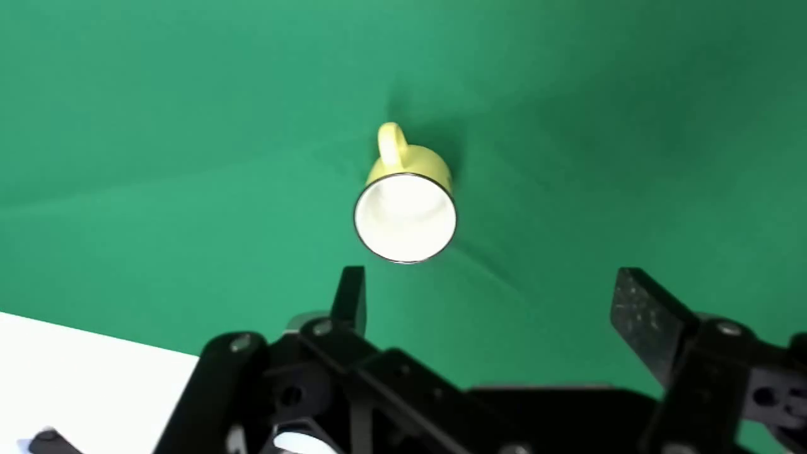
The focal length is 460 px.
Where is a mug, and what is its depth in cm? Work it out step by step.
Pixel: (406, 214)
Endpoints: (392, 261), (426, 147)
Span in the image = √((426 − 392)² + (261 − 147)²) = 119 px
True span ≈ 11.8 cm
Depth = focal length × true span / span in the image = 460 × 11.8 / 119 = 45.6 cm
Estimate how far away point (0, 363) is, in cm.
70.5
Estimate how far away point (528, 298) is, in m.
0.571
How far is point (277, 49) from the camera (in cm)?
43.3
